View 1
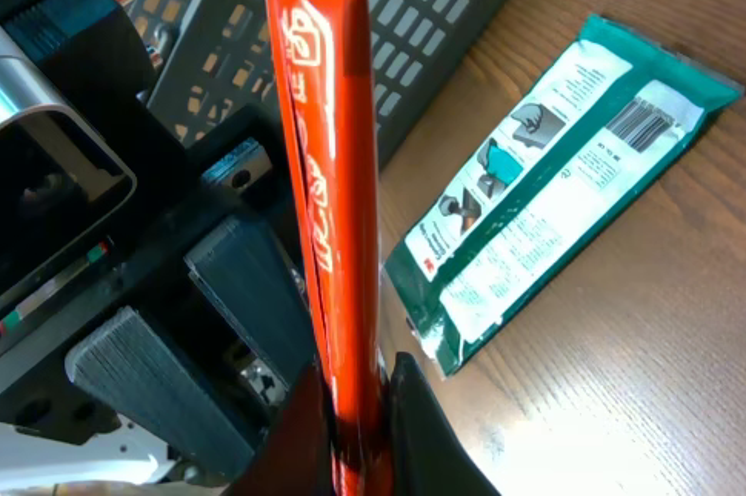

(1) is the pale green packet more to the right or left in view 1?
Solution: right
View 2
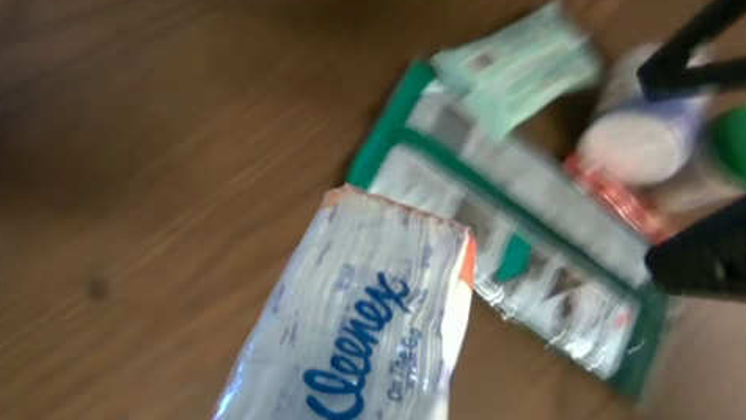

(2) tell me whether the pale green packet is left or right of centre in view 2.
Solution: right
